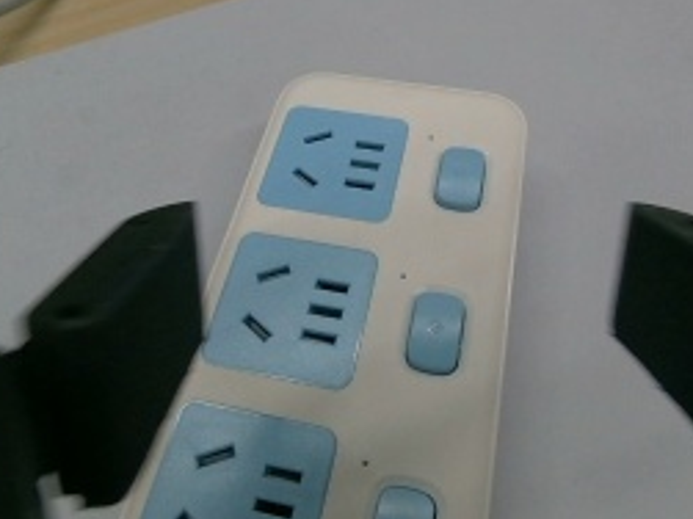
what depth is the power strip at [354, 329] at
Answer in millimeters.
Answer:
133 mm.
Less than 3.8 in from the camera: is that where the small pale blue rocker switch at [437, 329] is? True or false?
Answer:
False.
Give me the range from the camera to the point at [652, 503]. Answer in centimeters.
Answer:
Estimated at 13.8 cm.
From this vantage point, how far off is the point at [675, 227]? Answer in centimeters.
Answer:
Looks like 8.6 cm.
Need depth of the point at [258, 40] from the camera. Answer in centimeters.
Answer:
22.2 cm from the camera.
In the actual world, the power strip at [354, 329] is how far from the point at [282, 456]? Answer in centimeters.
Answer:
That's roughly 3.0 cm.
